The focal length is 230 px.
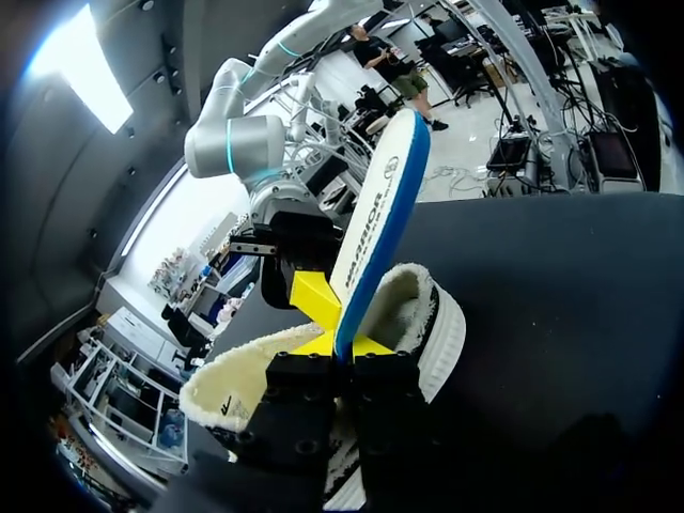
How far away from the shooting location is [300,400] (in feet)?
0.215

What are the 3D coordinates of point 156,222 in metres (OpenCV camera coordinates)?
(-3.693, -0.562, 3.288)

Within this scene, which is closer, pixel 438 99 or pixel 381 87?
pixel 438 99

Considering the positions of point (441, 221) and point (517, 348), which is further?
point (441, 221)

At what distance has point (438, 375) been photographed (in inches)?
3.67

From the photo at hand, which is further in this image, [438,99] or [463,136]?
[438,99]

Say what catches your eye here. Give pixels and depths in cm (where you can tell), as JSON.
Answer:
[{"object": "long strip", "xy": [379, 204]}, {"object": "shoe", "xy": [428, 322], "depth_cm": 10.8}]

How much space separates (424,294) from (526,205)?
142 mm

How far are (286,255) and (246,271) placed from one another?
137.2cm

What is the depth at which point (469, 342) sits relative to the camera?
129 millimetres

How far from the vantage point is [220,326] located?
116.9cm

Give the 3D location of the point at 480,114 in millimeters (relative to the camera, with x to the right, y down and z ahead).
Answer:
(1604, -1609, 1940)

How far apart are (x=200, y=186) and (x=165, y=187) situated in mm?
802

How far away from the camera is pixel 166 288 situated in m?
3.472

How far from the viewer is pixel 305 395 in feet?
0.222

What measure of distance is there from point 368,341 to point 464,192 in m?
1.619

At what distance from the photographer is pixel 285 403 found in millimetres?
63

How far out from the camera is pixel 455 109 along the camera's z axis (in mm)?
2526
